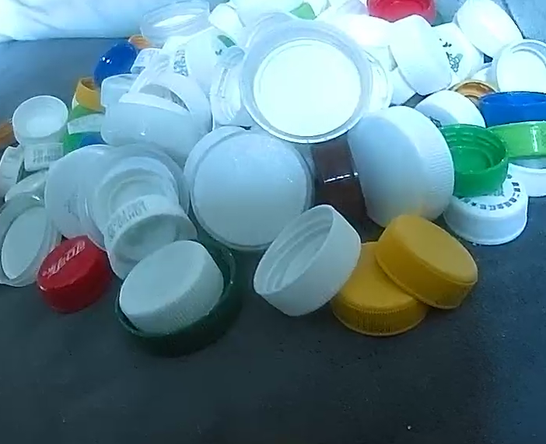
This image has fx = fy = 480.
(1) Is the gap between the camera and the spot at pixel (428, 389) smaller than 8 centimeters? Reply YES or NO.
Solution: NO.
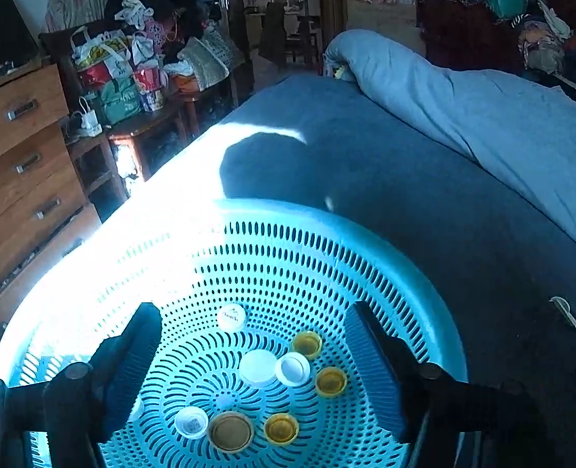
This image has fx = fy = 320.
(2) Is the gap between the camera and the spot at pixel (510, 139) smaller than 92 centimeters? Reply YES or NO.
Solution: YES.
